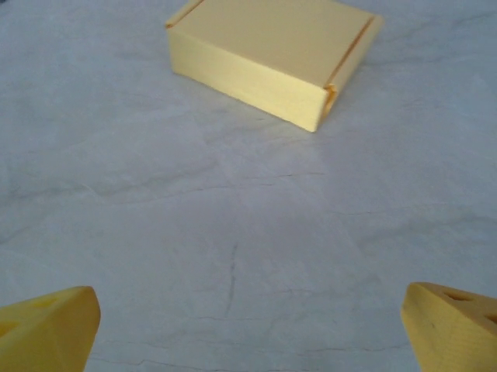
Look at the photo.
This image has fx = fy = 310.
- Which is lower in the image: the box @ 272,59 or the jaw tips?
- In the image, the jaw tips appear lower than the box @ 272,59.
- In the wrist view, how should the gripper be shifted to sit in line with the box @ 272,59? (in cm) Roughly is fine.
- 2cm right and 6cm up, roughly.
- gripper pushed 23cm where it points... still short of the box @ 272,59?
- No.
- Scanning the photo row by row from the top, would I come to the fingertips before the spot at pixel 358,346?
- Yes.
